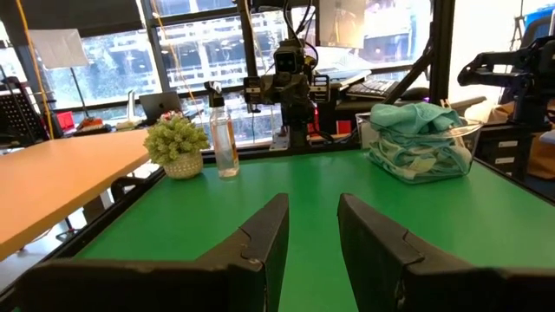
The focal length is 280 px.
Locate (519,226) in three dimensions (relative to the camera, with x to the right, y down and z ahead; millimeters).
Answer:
(321, 91, 373)

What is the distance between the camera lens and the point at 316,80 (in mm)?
579

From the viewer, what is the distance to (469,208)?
428mm

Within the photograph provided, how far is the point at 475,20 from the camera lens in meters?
2.838

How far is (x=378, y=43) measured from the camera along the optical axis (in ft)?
10.593

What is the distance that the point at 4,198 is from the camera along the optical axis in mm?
651

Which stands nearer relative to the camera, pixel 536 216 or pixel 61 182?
pixel 536 216

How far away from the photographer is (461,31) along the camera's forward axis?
2.875m

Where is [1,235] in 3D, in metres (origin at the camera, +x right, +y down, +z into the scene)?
(-0.476, 0.131, 0.476)

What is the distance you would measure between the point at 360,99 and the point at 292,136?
432 millimetres

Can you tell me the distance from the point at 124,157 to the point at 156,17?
307.3 centimetres

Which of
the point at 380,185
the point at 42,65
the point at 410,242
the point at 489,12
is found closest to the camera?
the point at 410,242

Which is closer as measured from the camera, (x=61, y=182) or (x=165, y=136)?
(x=165, y=136)

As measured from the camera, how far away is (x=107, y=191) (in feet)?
2.350

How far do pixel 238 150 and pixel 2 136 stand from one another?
2.146 m

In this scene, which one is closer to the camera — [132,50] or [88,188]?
[88,188]

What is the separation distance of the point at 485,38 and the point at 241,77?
267.9cm

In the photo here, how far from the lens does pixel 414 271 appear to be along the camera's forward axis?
0.177 ft

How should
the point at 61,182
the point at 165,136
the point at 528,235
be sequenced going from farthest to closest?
the point at 61,182, the point at 165,136, the point at 528,235

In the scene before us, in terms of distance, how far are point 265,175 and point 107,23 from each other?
364.1 centimetres

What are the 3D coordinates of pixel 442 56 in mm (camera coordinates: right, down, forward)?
(387, -244, 663)

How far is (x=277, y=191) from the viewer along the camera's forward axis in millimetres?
563

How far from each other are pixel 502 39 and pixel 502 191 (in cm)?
336.9
